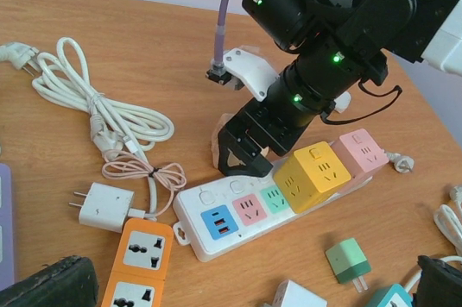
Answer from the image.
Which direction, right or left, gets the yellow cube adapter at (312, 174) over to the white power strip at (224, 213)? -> left
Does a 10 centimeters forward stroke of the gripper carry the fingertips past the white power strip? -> no
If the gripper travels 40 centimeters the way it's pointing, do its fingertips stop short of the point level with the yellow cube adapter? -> no
